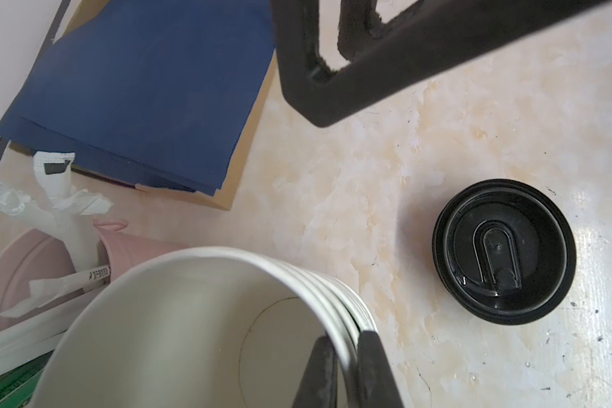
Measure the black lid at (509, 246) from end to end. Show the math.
Actual span ~ 9.0 cm
Edges: (457, 299), (553, 203)
Span in pixels = sqrt((553 - 457)**2 + (299 - 203)**2) = 136 px
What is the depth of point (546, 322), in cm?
26.4
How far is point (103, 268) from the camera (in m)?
0.202
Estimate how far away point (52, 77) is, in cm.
32.9
